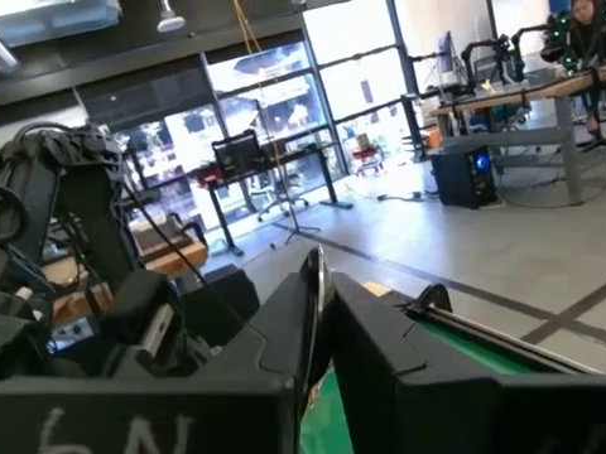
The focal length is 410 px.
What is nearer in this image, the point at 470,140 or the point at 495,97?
the point at 495,97

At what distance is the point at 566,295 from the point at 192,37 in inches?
158.37

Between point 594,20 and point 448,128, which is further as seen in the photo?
point 448,128

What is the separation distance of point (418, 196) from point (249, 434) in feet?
14.728

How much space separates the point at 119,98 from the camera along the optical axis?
4101 millimetres

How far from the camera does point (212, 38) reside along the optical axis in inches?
169.95

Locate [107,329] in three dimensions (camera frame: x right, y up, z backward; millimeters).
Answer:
(-109, -57, -225)

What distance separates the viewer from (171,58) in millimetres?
4205

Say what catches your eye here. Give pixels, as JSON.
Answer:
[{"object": "metal spoon", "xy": [314, 303]}]

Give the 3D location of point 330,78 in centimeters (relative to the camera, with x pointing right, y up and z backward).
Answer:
(31.1, 173.3, -481.3)

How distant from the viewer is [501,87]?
11.541 feet

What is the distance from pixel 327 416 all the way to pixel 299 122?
4515 millimetres

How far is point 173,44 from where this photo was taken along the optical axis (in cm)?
419.0

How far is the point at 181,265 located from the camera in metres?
1.516

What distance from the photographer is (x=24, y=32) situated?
11.500 ft

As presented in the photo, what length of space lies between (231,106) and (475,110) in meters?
2.471

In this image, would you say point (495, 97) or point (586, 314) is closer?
point (586, 314)

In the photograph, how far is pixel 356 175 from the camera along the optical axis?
5101 mm
